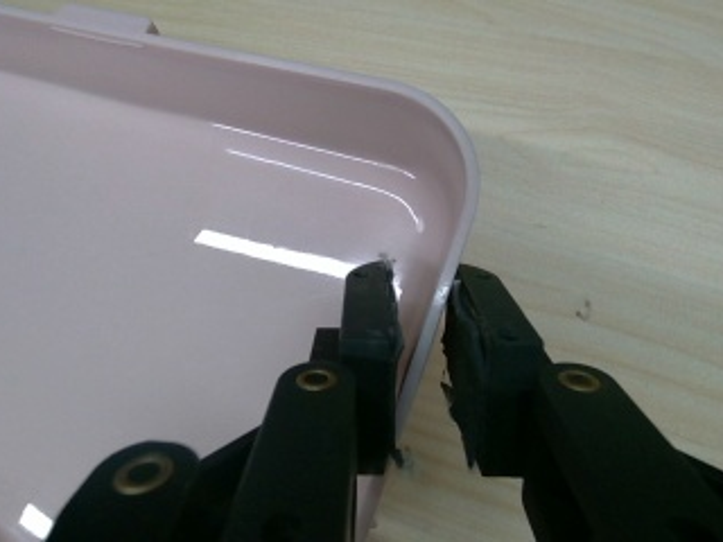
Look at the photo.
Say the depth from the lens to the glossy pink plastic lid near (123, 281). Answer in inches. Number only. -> 7.3
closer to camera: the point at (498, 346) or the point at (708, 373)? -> point at (498, 346)
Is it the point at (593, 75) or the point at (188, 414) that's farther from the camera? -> point at (593, 75)
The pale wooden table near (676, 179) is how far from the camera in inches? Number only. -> 7.3
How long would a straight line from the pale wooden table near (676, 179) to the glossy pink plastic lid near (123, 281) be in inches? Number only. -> 8.4
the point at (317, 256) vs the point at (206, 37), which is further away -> point at (206, 37)
